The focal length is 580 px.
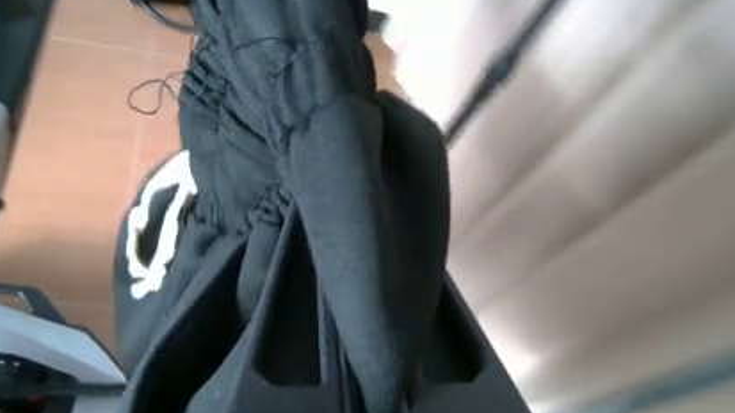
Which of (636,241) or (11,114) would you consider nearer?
(11,114)

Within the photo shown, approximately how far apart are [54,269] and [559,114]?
1.118 m

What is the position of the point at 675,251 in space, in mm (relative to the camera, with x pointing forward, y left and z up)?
(877, -445, -67)

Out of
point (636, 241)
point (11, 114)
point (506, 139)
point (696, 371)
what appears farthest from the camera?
point (506, 139)

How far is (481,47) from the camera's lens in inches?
55.69

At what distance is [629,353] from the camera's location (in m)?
0.891

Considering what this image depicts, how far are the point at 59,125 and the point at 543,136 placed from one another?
1166 mm

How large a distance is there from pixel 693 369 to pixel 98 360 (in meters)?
0.902

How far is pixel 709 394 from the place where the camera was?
0.738 metres

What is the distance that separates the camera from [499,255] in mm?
1285

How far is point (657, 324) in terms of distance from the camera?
88.5 centimetres

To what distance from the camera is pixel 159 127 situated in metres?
1.519

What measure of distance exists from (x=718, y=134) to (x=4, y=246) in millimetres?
1353

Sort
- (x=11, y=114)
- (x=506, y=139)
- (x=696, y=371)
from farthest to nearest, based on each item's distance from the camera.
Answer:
(x=506, y=139) → (x=696, y=371) → (x=11, y=114)

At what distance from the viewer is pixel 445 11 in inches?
62.99

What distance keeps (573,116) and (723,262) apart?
1.193 ft

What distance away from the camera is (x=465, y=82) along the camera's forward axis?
58.20 inches

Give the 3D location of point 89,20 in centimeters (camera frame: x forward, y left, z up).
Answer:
(161.0, 82.1, 55.1)

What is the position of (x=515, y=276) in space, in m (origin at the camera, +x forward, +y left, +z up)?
(1.233, -0.305, -0.149)

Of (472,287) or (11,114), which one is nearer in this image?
(11,114)

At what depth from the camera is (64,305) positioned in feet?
3.912

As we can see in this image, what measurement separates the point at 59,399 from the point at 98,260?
43.7 cm

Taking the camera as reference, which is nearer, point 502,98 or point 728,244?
point 728,244
